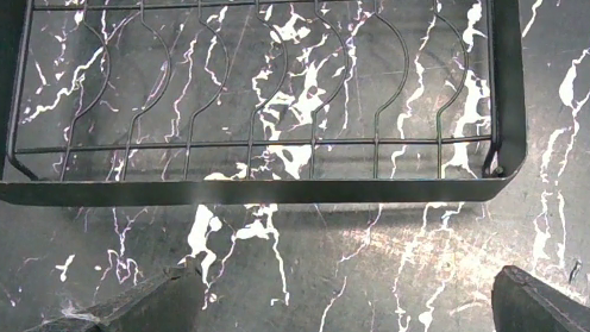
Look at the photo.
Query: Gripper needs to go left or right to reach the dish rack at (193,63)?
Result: My answer: left.
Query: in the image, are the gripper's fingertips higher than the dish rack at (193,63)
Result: No.
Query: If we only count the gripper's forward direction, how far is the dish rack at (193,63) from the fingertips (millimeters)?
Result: 202 millimetres forward.
